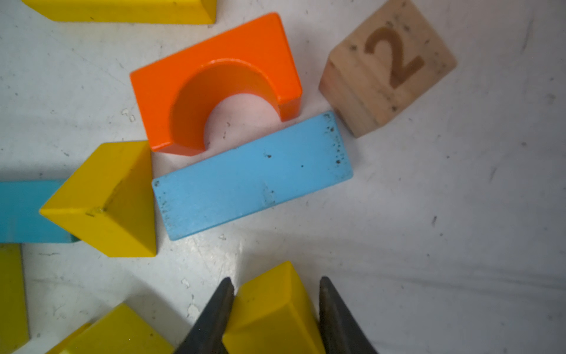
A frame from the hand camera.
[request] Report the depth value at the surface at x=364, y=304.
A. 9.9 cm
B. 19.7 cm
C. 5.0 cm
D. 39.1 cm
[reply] A. 9.9 cm
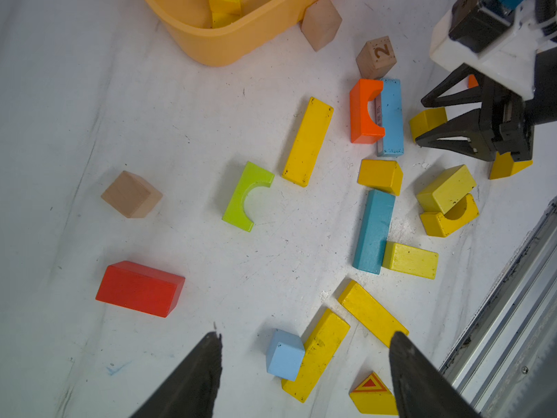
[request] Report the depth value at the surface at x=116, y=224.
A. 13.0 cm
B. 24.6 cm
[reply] B. 24.6 cm
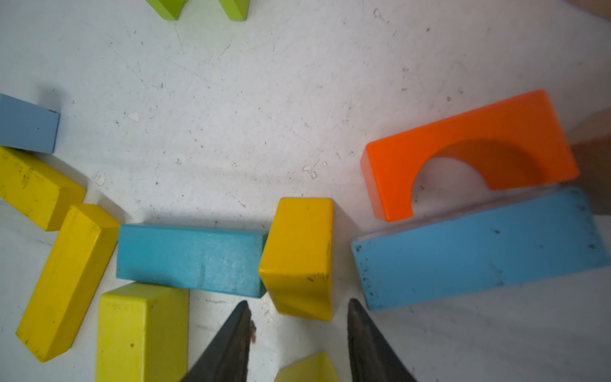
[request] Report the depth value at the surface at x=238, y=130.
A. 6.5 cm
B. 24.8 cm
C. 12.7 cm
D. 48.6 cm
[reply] C. 12.7 cm
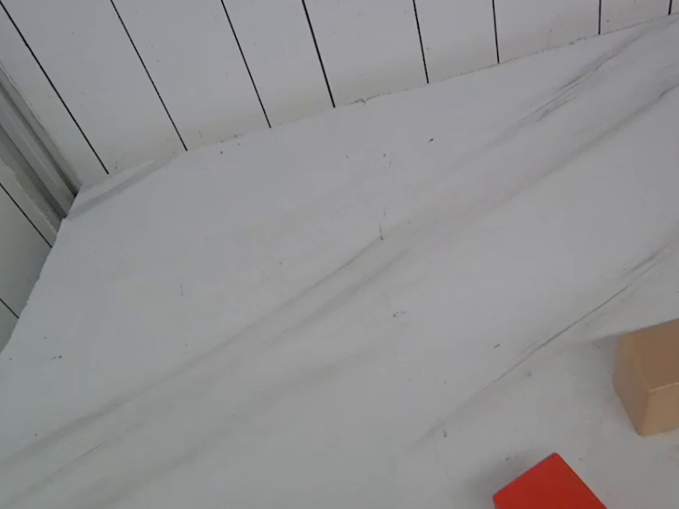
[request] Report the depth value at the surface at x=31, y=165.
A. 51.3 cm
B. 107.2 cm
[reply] A. 51.3 cm
